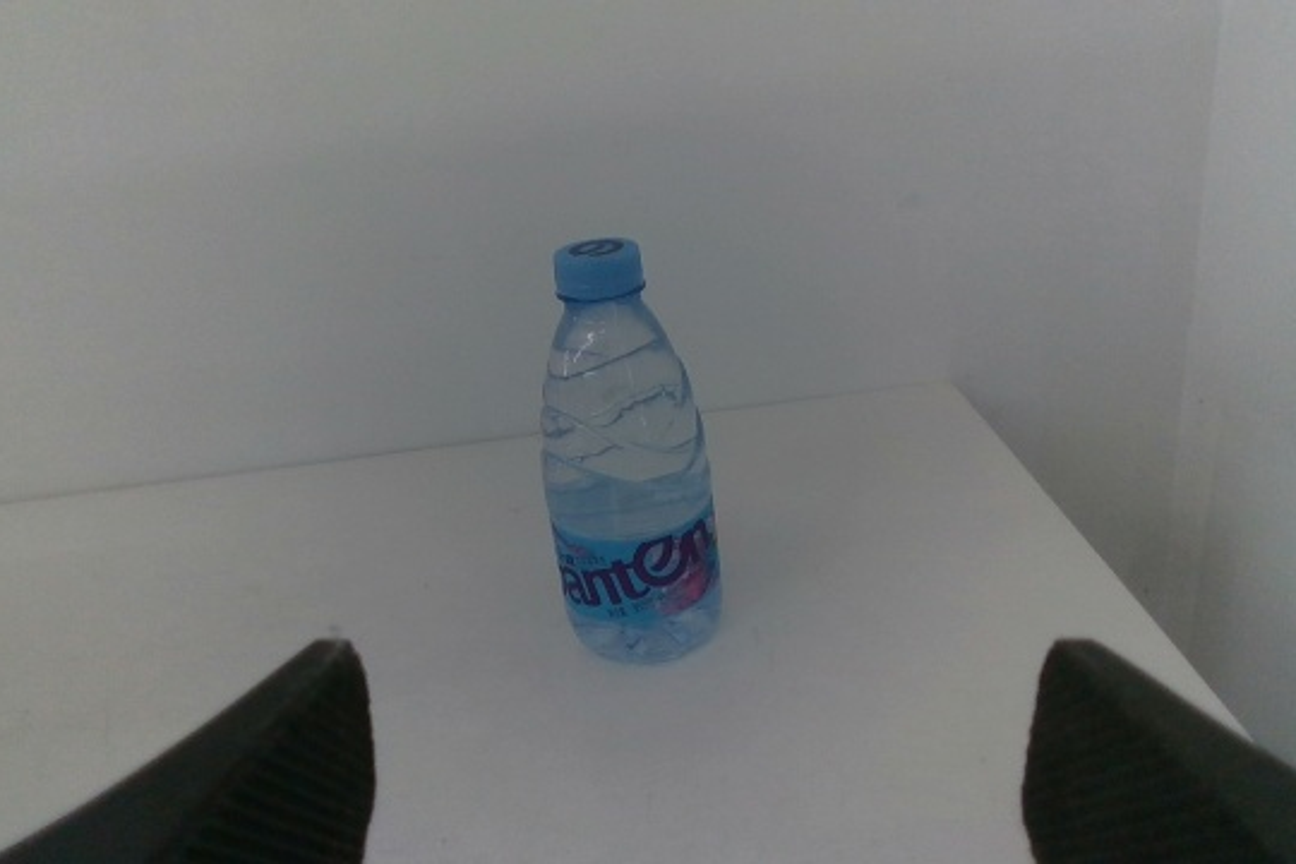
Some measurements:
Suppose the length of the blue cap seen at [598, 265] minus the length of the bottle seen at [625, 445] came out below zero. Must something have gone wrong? no
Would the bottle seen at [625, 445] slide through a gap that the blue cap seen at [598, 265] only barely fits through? no
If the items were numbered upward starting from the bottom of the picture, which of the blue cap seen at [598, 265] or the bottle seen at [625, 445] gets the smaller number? the bottle
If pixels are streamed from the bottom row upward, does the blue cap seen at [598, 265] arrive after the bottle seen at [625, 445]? yes
